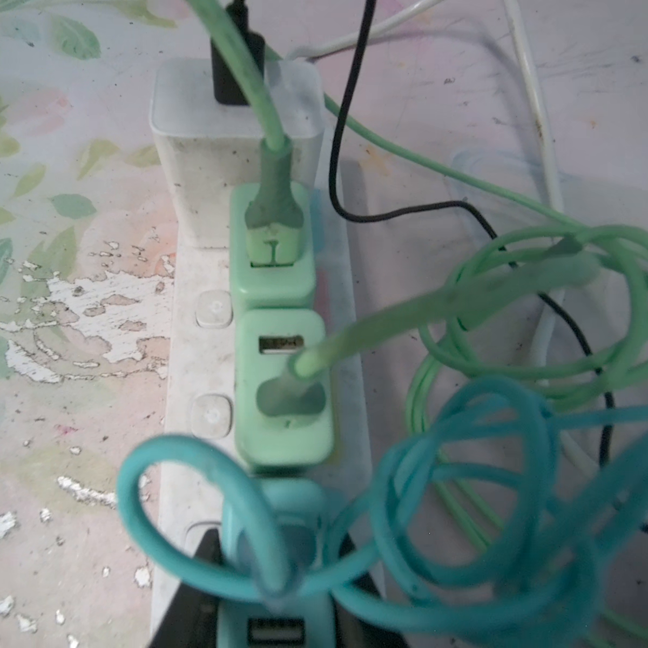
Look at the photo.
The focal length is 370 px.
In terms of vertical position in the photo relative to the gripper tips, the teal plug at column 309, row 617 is further down.
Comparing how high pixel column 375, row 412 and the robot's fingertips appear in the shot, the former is higher.
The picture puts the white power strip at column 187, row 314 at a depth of 143 mm.
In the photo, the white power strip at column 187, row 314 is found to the left of the gripper.
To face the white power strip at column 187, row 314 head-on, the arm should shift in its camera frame up.
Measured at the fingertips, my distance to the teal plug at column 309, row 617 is 25 mm.
